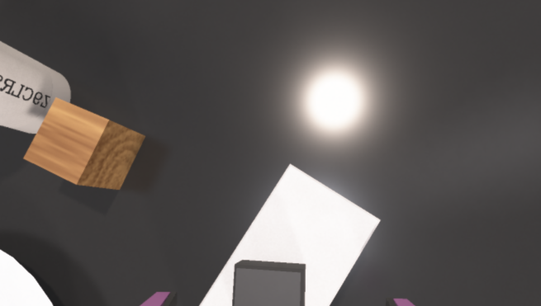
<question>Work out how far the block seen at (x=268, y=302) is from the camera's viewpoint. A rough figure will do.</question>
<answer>111 millimeters</answer>
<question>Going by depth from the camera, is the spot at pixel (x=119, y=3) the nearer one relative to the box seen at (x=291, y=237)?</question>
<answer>no</answer>
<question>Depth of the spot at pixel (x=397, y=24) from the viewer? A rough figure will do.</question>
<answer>184 millimeters</answer>
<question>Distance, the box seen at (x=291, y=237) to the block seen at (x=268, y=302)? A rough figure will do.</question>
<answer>25 millimeters</answer>
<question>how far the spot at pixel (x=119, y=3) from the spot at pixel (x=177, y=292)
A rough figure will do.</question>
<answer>185 millimeters</answer>
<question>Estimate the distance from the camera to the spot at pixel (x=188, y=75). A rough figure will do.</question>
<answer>198 millimeters</answer>
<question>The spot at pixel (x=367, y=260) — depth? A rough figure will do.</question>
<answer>164 millimeters</answer>
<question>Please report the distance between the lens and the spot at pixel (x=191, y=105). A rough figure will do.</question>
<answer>194 millimeters</answer>
